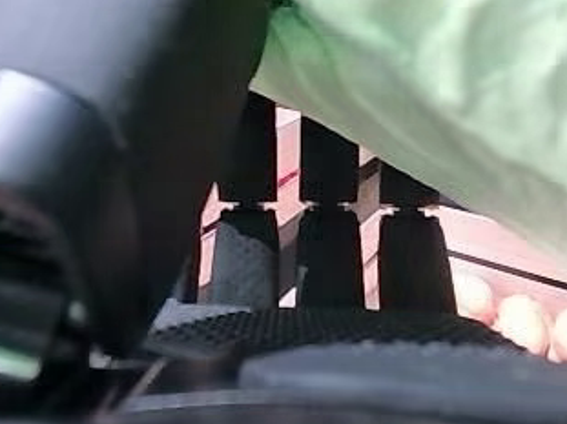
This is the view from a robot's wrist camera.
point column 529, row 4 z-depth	3 in
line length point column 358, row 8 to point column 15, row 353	2 in
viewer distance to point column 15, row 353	2 in
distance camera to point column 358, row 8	3 in
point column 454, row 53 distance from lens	3 in
